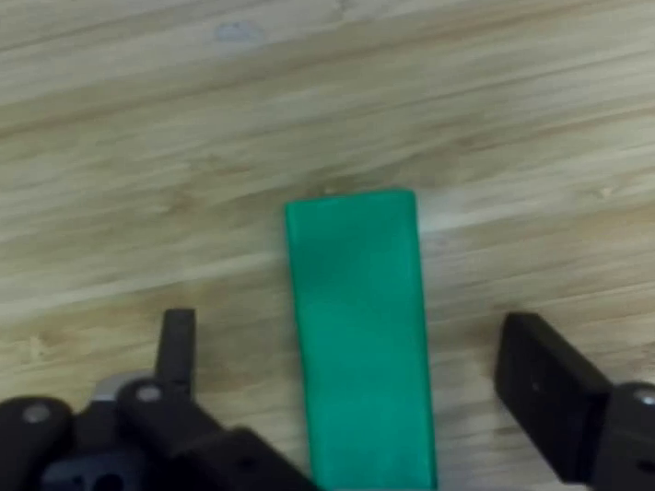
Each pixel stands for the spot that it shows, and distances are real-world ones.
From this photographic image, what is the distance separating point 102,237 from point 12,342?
36mm

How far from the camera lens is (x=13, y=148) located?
0.158m

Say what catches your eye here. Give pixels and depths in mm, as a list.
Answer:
- slim green rectangular bar (363, 344): 152 mm

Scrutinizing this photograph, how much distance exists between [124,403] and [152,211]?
0.205ft

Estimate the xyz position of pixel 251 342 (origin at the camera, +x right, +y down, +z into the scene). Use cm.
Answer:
(-1.9, 2.4, 16.9)

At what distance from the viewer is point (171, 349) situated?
13.4 cm

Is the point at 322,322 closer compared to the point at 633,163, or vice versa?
the point at 322,322

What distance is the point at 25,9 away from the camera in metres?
0.155

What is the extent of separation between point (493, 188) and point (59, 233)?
0.107m

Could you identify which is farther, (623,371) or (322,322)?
(623,371)

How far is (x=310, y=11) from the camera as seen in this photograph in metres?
0.161

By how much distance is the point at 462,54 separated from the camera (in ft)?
0.544

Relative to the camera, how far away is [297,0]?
0.160 meters

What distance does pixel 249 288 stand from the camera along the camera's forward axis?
0.167 metres

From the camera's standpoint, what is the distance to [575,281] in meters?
0.175

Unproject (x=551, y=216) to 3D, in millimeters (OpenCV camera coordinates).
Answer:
(53, -7, 173)
